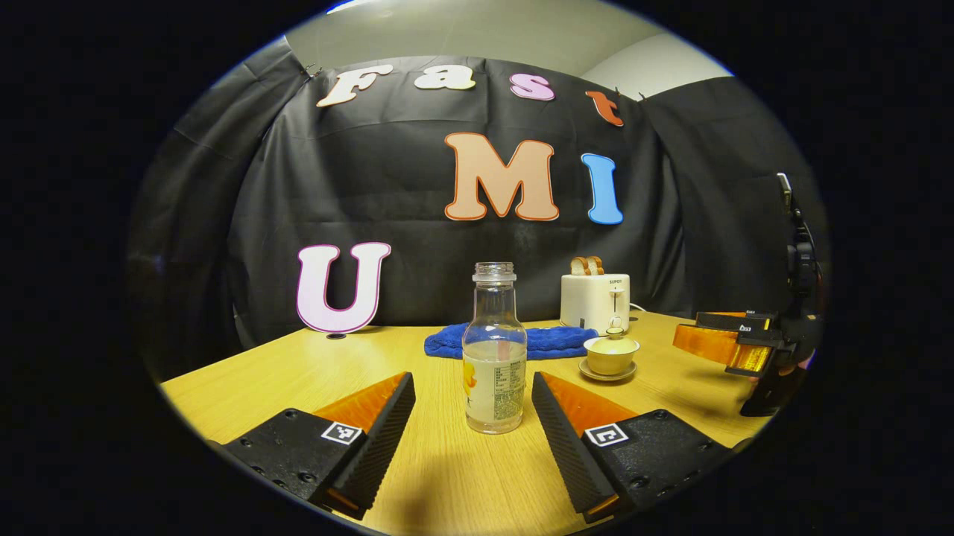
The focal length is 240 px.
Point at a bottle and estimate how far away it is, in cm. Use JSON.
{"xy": [495, 333], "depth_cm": 18.5}
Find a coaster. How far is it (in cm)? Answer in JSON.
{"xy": [584, 365], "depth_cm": 31.2}
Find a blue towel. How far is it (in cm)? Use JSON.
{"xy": [554, 343], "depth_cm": 39.6}
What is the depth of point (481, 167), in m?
0.653
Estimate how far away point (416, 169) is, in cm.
63.2
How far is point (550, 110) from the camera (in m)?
0.679
